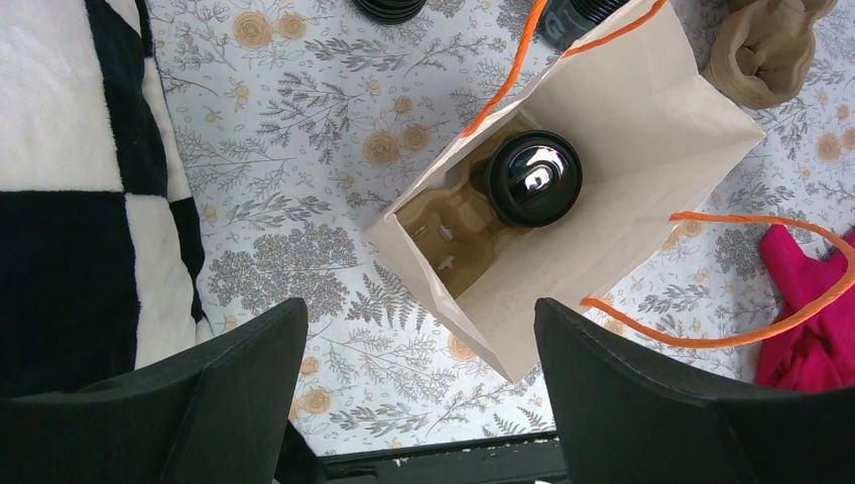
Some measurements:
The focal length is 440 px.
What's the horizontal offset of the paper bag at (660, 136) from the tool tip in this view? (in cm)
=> Close to 16.1 cm to the right.
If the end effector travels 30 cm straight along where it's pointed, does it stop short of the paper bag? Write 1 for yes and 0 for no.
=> 0
